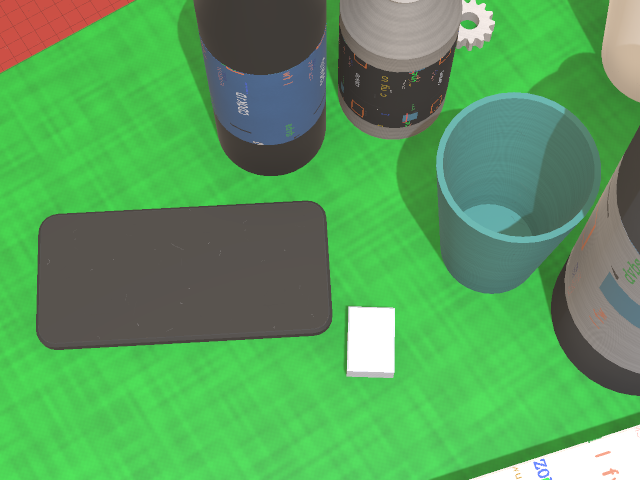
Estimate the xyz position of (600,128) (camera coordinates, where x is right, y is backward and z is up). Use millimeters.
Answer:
(154, -685, 61)

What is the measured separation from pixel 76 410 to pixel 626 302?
0.279 meters

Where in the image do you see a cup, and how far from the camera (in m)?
(511, 187), 0.645 m

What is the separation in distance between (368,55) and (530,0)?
0.154 meters

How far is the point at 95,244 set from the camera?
0.653 m

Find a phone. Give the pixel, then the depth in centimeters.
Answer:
(183, 275), 64.7 centimeters

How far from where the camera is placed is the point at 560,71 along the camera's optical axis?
0.698 metres

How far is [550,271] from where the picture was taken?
2.151ft

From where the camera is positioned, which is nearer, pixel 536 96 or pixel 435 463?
pixel 536 96

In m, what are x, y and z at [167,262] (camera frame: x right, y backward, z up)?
(-0.080, -0.649, -0.012)

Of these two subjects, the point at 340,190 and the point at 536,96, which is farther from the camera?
the point at 340,190

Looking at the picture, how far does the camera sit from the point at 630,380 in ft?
1.997

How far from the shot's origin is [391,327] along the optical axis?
63.2 centimetres

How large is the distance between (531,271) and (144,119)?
228 mm

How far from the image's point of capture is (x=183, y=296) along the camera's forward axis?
0.643 meters

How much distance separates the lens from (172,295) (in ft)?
2.109

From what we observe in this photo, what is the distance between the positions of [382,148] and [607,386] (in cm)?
17.4

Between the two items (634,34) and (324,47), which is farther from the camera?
(634,34)

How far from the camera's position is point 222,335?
0.636m
